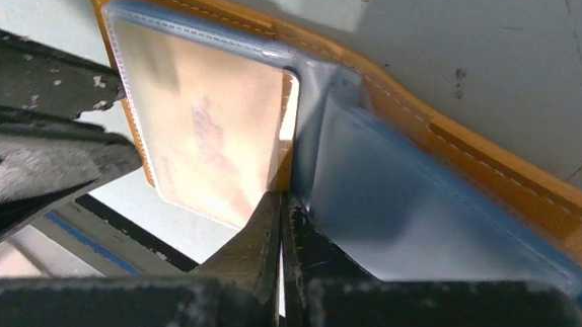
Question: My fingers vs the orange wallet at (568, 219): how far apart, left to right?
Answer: 5.8 cm right

